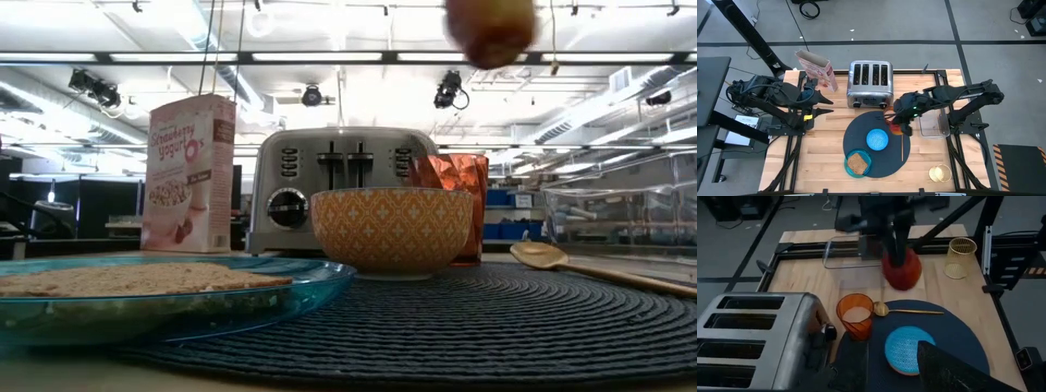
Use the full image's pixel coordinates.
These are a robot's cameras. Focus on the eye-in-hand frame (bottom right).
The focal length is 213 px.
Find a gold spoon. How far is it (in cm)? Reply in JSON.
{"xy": [908, 310], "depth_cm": 62.6}
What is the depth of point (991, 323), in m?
0.593
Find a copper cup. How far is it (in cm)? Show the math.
Pixel: (856, 316)
Edge pixels: (852, 338), (856, 294)
Span in pixels = sqrt((856 - 852)^2 + (338 - 294)^2) = 44 px
Real span ≈ 11.6 cm
Depth = focal length * real span / span in pixels = 213 * 11.6 / 44 = 56.2 cm
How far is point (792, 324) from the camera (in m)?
0.398
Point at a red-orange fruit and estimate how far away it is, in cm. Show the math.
Pixel: (903, 270)
Edge pixels: (883, 273), (921, 266)
Span in pixels = sqrt((921 - 883)^2 + (273 - 266)^2) = 39 px
Real span ≈ 7.3 cm
Depth = focal length * real span / span in pixels = 213 * 7.3 / 39 = 39.9 cm
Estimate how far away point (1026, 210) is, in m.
2.396
